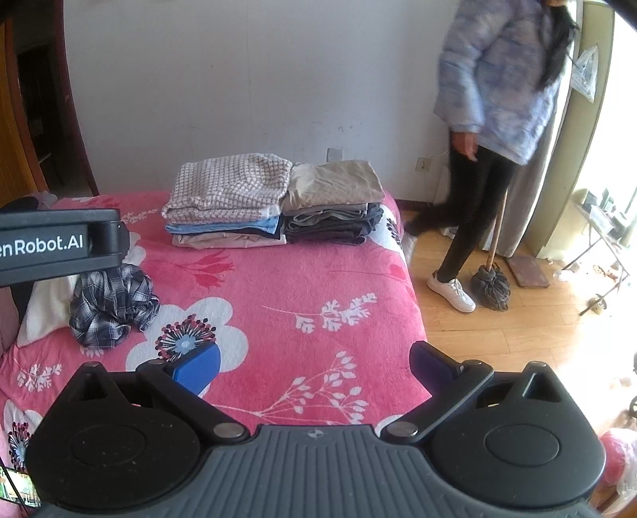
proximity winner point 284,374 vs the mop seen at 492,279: point 284,374
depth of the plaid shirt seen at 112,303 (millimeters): 452
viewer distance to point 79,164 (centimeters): 141.2
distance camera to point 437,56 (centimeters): 103.5
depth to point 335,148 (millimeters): 1424
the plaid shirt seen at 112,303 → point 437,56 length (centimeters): 153.7
